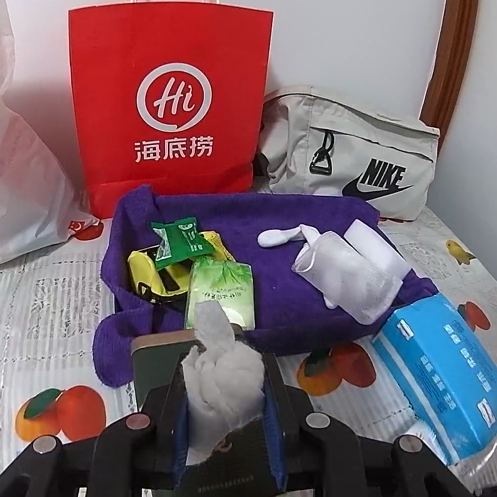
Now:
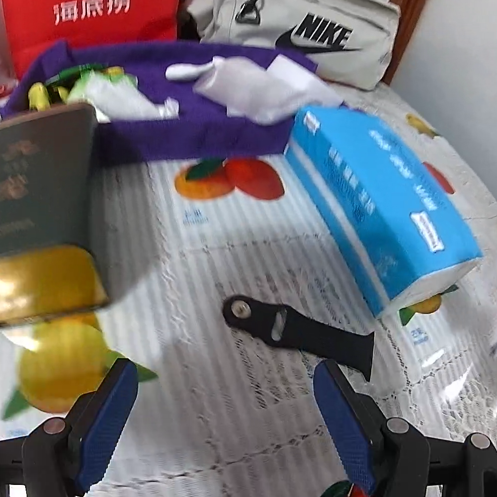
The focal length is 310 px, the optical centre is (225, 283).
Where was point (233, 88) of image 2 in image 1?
[329, 274]
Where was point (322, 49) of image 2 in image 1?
[381, 192]
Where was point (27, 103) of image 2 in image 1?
[129, 273]
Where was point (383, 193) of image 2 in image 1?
[454, 389]
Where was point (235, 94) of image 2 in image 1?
[331, 282]
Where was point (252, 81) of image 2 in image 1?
[345, 267]
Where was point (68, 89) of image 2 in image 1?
[181, 272]
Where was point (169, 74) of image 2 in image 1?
[262, 241]
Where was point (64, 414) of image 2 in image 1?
out of view
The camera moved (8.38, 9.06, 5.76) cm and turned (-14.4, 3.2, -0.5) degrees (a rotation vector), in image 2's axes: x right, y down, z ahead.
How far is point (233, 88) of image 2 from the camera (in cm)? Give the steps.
In image 1: (329, 274)
Lens distortion: too large to triangulate
Depth by eye ~ 23.8 cm
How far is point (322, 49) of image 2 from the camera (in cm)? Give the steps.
In image 1: (381, 192)
Lens distortion: too large to triangulate
Depth by eye ~ 32.7 cm
